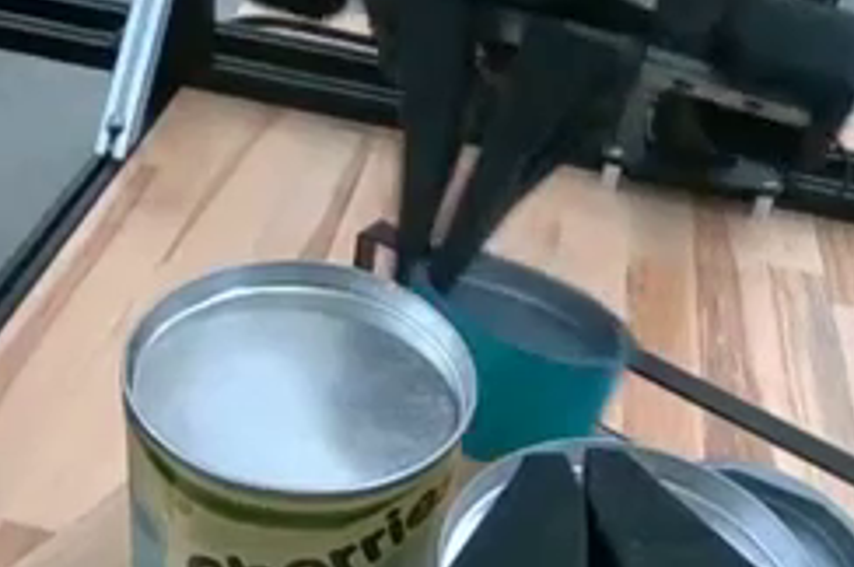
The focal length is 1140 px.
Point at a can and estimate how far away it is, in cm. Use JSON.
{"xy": [299, 372], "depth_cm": 22.3}
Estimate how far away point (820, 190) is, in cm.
81.7
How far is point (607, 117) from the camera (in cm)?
31.9
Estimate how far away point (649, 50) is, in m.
0.309
